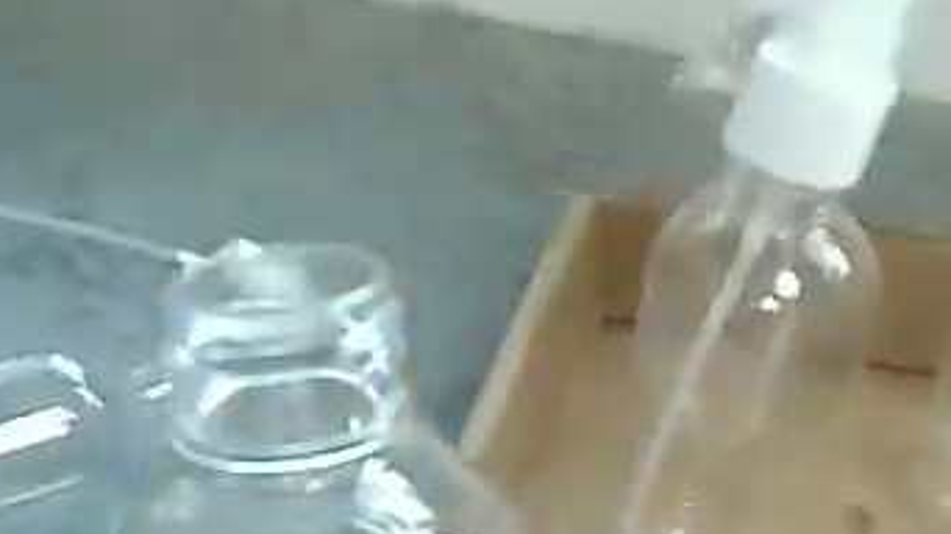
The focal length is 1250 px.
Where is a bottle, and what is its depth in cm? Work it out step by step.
Pixel: (757, 304)
Edges: (656, 240), (877, 281)
Apparent size = sqrt((877 - 656)**2 + (281 - 240)**2) = 225 px
Actual size ~ 3.9 cm
Depth = focal length * actual size / apparent size = 1250 * 3.9 / 225 = 21.7 cm
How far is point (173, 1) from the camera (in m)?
0.505
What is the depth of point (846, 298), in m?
0.217
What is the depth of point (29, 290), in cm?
37.2
